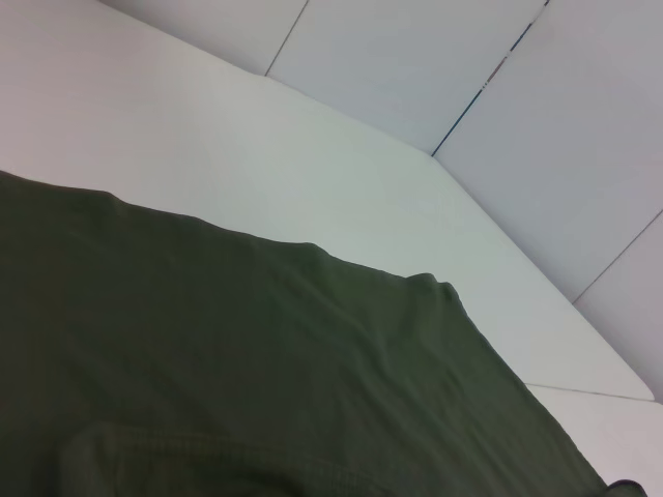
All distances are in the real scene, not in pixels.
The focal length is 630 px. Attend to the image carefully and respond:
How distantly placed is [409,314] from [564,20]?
69.8cm

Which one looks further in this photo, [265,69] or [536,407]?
[265,69]

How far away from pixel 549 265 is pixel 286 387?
0.73 m

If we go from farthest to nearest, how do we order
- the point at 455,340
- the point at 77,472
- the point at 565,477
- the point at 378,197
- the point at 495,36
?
the point at 495,36 → the point at 378,197 → the point at 455,340 → the point at 565,477 → the point at 77,472

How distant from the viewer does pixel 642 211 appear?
2.998ft

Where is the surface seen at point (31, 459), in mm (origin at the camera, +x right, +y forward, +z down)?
(-117, 254, 82)

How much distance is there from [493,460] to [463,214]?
56.6cm

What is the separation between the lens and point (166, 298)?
1.259 feet

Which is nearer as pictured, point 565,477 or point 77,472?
point 77,472

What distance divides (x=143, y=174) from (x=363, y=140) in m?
0.53

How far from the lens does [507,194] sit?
3.529 ft

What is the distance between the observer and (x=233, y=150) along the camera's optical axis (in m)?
0.64

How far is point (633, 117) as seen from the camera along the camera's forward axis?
94.3 cm

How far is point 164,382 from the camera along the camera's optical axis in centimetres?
32.8

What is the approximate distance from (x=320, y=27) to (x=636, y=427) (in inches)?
25.27

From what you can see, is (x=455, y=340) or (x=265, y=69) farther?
(x=265, y=69)

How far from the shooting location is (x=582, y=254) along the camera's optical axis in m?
0.97

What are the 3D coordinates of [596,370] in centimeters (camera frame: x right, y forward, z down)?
(31.7, 74.5, 13.7)

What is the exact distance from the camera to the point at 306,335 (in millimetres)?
438

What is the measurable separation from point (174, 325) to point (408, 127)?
81.5 cm

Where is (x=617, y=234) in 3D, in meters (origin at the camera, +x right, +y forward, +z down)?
(0.430, 0.934, -0.028)

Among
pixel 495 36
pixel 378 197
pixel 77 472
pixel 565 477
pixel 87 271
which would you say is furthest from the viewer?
pixel 495 36

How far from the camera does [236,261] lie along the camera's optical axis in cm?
46.6
